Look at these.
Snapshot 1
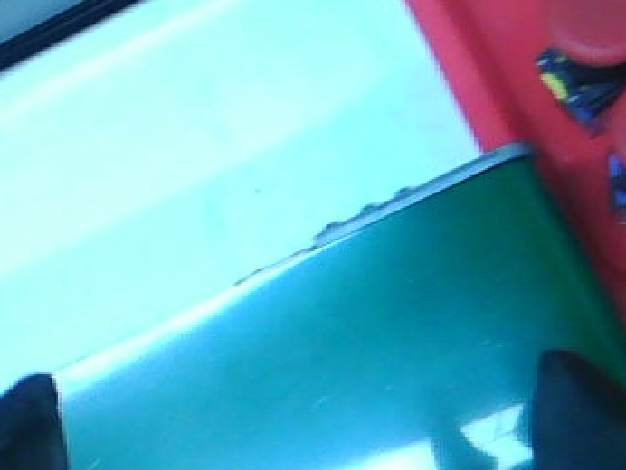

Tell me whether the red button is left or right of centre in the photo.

Right.

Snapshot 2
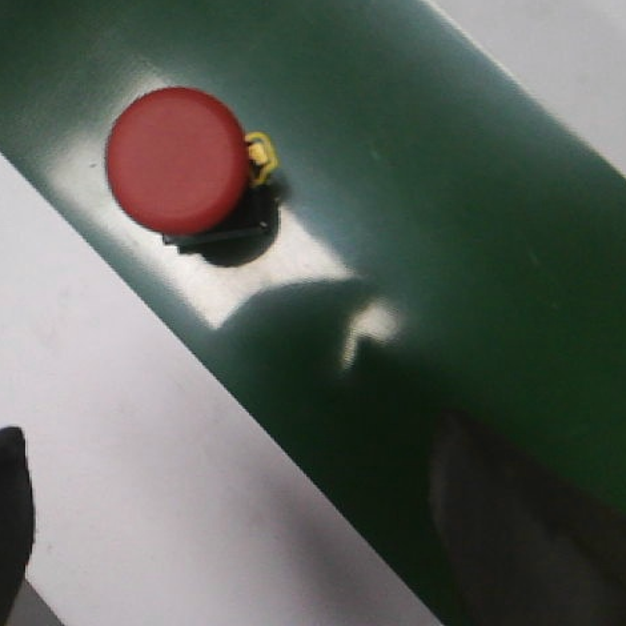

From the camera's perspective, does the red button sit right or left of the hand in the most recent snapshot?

Left.

